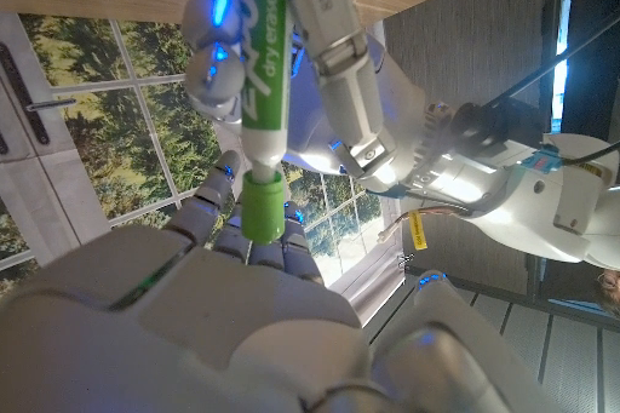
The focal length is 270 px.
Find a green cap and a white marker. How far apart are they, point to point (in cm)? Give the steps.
Green cap: at (260, 206), depth: about 9.7 cm
White marker: at (263, 61), depth: about 7.9 cm
Difference across the image: about 4.0 cm
Depth difference = 9.7 - 7.9 = 1.8 cm
Straight-line distance = sqrt(difference across the image^2 + depth difference^2) = sqrt(4.0^2 + 1.8^2) = 4.4 cm
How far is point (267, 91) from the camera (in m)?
0.08
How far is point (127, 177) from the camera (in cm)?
46.9
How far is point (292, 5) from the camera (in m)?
0.08
